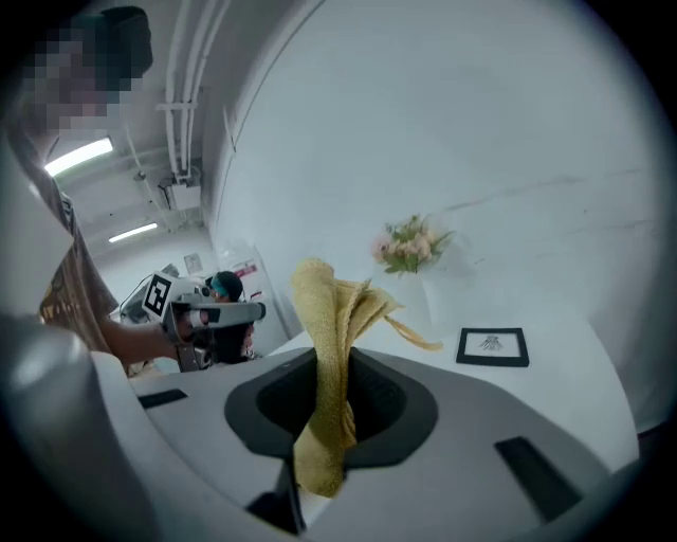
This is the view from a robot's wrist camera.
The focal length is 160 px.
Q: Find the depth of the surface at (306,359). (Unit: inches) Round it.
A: 3 inches.
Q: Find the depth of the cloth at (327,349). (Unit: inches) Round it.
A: 3 inches.
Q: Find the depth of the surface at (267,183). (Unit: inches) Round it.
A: 33 inches.
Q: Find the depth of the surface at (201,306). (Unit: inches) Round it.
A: 7 inches.
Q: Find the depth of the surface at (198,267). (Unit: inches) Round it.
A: 151 inches.
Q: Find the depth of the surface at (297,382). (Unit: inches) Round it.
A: 3 inches.
